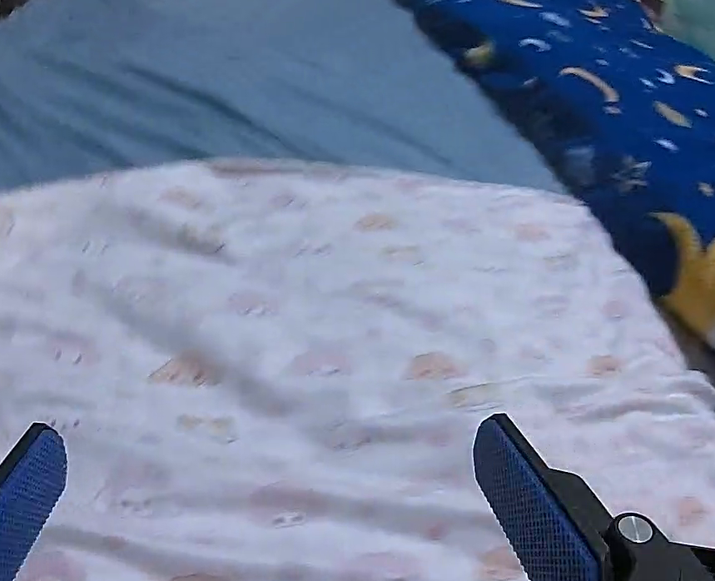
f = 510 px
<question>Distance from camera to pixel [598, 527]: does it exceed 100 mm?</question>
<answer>no</answer>
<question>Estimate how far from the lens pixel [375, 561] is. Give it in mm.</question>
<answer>203</answer>
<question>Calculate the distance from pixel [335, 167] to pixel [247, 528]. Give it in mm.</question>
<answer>300</answer>
